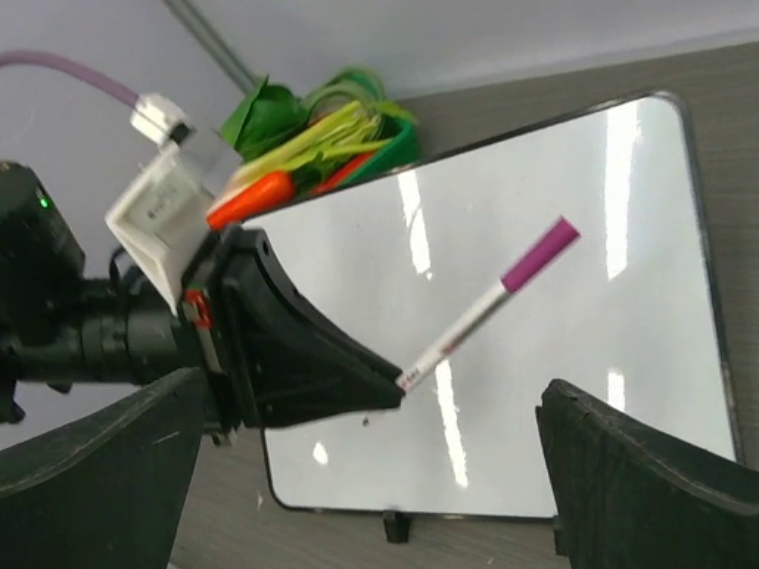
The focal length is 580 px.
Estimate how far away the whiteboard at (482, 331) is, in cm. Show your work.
Actual span ~ 28.5 cm
Edge pixels: (453, 156), (513, 516)
Span in pixels = sqrt((513 - 453)**2 + (516 - 156)**2) = 365 px
Distance = focal length * actual span / span in pixels = 580 * 28.5 / 365 = 45.3 cm
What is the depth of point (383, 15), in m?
0.78
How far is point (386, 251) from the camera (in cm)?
48.7
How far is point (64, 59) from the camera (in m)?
0.78
